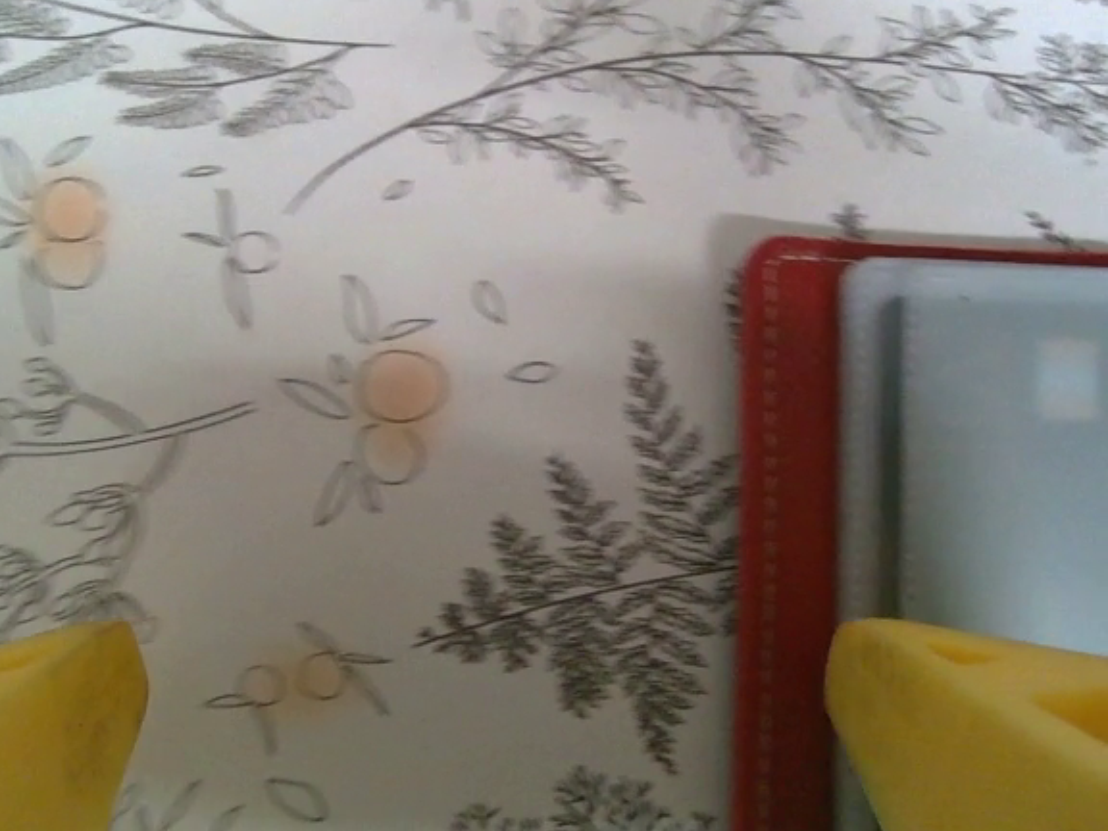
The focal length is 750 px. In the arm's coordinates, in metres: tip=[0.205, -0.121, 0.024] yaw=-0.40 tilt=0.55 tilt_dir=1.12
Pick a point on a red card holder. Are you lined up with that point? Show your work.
Red card holder: pixel (789, 299)
Where the gripper would land: (509, 624)
Offset right in the picture ≈ 0.041 m
Offset up in the picture ≈ 0.046 m
Picture right, in the arm's axes = (cos(yaw), sin(yaw)) = (cos(-0.40), sin(-0.40)) = (0.921, -0.389)
Picture up, in the arm's axes = (-sin(yaw), cos(yaw)) = (0.389, 0.921)
Move = offset right × picture right + offset up × picture up = 0.041 × (0.921, -0.389) + 0.046 × (0.389, 0.921) = (0.056, 0.026) m
New position = tip + move = (0.205, -0.121) + (0.056, 0.026) = (0.261, -0.095) m
Length of the move = √(0.056² + 0.026²) = 0.062 m
Lined up (within 0.02 m)? 0.062 ≥ 0.02, so no
